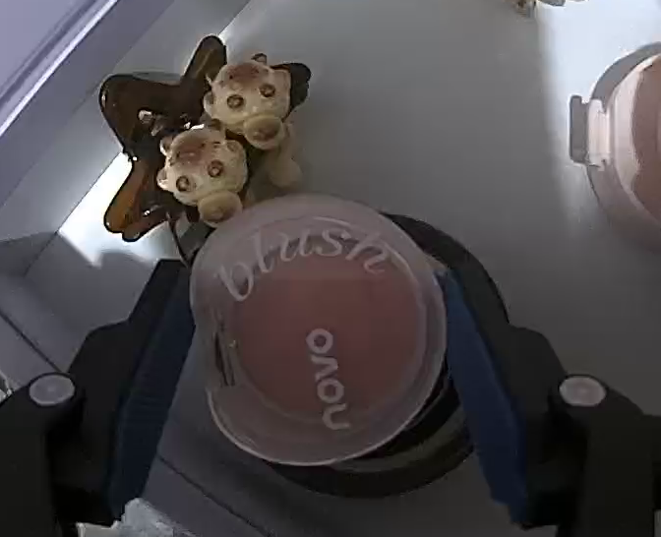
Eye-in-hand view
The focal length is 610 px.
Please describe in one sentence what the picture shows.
A round pink blush compact lies between the two fingers of a gripper on a pale surface, with a brown item decorated with two small animal figures nearby and another pink item at the right edge.

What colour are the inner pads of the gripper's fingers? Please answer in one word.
Blue

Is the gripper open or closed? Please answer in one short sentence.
The gripper is open, with its fingers apart on either side of an object.

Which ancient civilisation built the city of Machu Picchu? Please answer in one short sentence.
Machu Picchu was built by the Inca civilisation.

Quick check: how far is the round pink blush compact @ (319, 338) from the open white box @ (403, 57) (centimeters)? Number only.
9.6

